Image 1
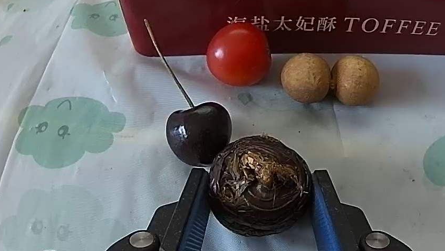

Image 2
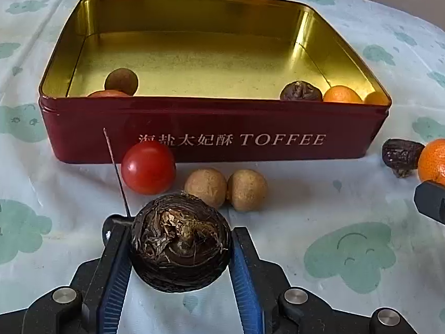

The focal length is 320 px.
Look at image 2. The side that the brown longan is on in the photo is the left.
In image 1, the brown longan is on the right.
